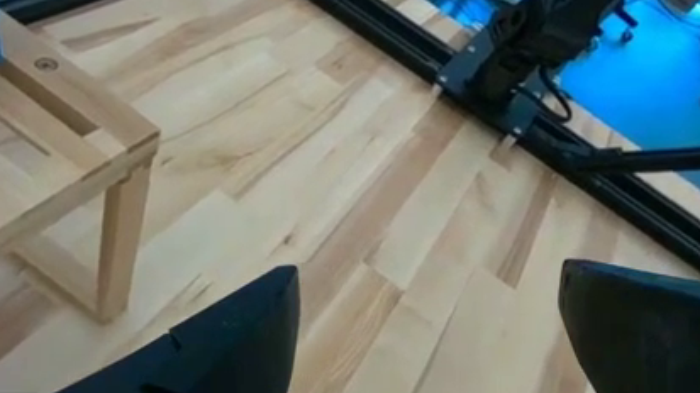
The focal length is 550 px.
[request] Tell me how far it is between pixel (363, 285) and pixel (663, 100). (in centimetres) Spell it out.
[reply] Three hundred thirty-six centimetres.
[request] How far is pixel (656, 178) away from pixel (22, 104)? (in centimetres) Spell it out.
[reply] Seventy-six centimetres.
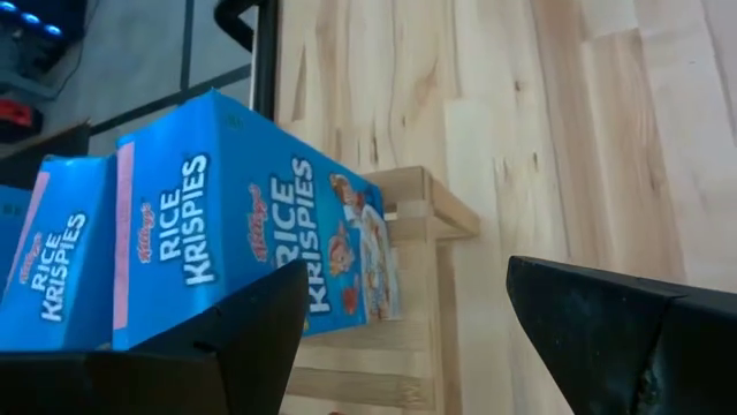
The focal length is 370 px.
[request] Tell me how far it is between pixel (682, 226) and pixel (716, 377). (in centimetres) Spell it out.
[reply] Thirty-one centimetres.
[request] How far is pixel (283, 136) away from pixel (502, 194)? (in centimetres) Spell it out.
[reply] Twenty-seven centimetres.
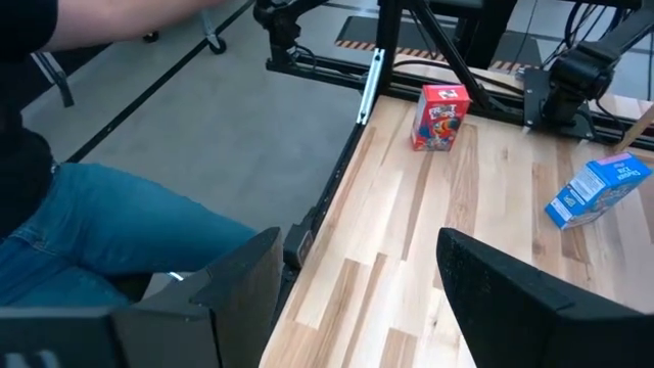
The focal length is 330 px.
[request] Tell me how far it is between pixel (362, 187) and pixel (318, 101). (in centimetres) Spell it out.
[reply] One hundred fifty-eight centimetres.
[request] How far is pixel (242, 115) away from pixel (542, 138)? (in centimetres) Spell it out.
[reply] One hundred sixty-eight centimetres.
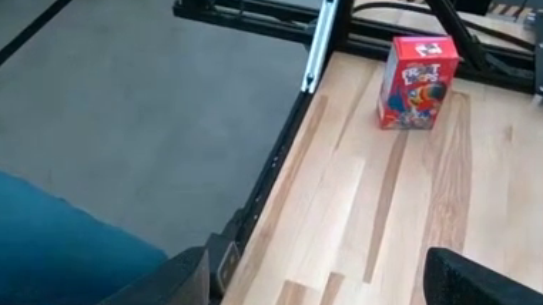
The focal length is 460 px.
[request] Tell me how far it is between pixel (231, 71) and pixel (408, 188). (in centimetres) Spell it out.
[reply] One hundred fifty-six centimetres.
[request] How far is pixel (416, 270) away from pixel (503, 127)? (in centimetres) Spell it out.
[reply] Twenty-eight centimetres.
